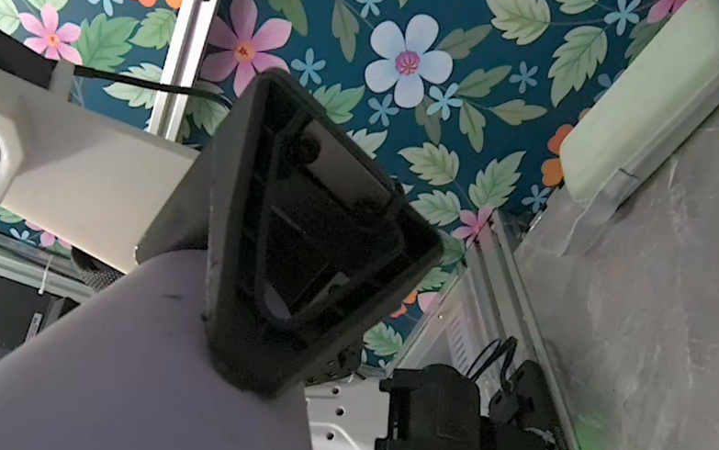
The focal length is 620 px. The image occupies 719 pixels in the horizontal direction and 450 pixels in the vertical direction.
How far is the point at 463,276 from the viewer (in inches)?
29.95

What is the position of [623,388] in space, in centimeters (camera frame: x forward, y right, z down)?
(46.5, 19.7, 11.8)

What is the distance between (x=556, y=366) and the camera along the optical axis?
544mm

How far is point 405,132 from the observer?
704 millimetres

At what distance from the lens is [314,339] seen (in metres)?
0.13

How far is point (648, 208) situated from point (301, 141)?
1.405 ft

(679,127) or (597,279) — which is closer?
(679,127)

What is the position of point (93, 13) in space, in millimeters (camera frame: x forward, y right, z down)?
(622, -262, -191)

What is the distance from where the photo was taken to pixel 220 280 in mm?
118

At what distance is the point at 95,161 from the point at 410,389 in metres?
0.32

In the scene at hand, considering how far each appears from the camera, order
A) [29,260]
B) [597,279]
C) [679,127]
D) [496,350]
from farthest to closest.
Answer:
[29,260] → [496,350] → [597,279] → [679,127]

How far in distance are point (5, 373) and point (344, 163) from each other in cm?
10.1

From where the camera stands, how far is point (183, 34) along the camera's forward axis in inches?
23.49

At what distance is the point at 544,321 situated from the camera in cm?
58.2

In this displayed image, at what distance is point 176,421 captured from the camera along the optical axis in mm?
82

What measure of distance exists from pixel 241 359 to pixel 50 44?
0.63 m

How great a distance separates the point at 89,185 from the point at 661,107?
1.407ft

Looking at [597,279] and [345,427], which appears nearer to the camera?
[345,427]

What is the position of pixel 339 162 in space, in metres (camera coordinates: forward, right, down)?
(0.166, -0.005, -0.015)

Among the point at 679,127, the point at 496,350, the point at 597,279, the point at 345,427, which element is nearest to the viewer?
the point at 345,427

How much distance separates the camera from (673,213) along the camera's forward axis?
1.600ft

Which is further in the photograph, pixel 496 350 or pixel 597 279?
pixel 496 350
